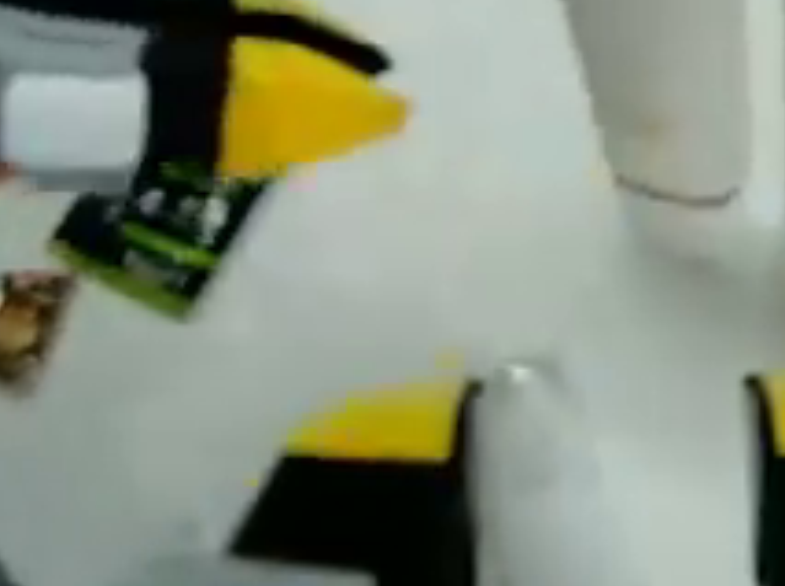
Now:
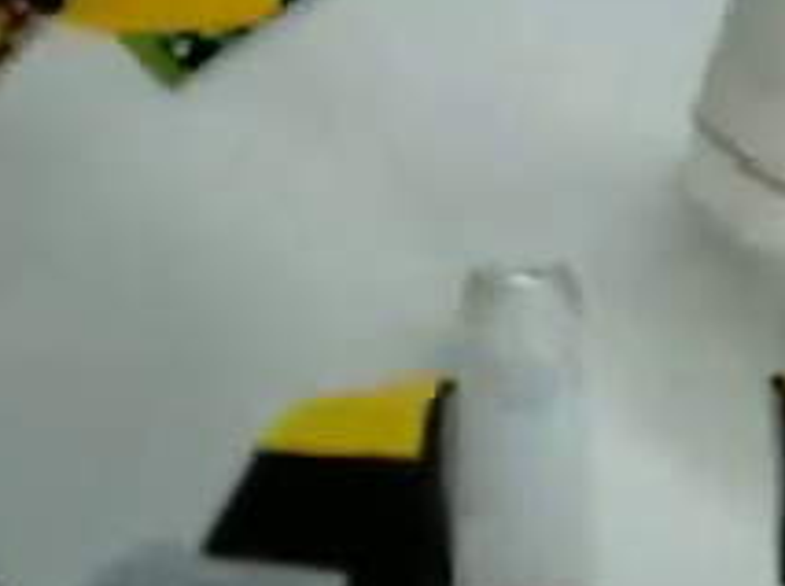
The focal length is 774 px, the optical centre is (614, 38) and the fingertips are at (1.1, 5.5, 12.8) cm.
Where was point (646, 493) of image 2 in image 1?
[663, 513]
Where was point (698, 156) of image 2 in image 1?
[632, 201]
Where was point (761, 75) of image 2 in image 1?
[640, 124]
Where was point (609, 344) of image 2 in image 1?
[611, 395]
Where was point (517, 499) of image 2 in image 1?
[555, 561]
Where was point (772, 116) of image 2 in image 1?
[667, 151]
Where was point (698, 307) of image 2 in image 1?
[681, 331]
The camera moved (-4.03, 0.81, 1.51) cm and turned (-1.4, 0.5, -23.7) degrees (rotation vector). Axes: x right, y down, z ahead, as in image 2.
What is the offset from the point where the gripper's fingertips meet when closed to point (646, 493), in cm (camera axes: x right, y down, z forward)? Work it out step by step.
Same point in image 1: (663, 513)
Lens distortion: too large to triangulate
Depth by eye ≈ 16.3 cm
Right of the camera ≈ 0.8 cm
Down from the camera ≈ 11.0 cm
Offset = (right, down, depth) - fingertips = (0.8, 11.0, 16.3) - (1.1, 5.5, 12.8) = (-0.3, 5.5, 3.5) cm
Would the fingertips close on that exact spot? no
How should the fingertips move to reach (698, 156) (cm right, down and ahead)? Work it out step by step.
Same point in image 1: (632, 201)
Lens distortion: small
Corrected for the turn = (632, 201) rotated by (1.4, -0.5, 23.7) degrees = (562, 174)
Shift in x = 562 - 698 = -136 px
Pixels from centre = 562 - 614 = -52 px
Depth = (focal length × move right - pixels from centre × move ahead) / shift = (774 × (-4.03) - (-52) × 1.51) / (-136) = (-3119.22 - (-78.52)) / (-136) = -3040.7 / (-136) = 22.4 cm
Right of the camera = (x - centre x) × depth / focal length = (698 - 614) × 22.4 / 774 = 2.4 cm
Down from the camera = (y - centre y) × depth / focal length = (156 - 38) × 22.4 / 774 = 3.4 cm
Offset = (right, down, depth) - fingertips = (2.4, 3.4, 22.4) - (1.1, 5.5, 12.8) = (1.3, -2.1, 9.6) cm
Would the fingertips close on that exact spot? no
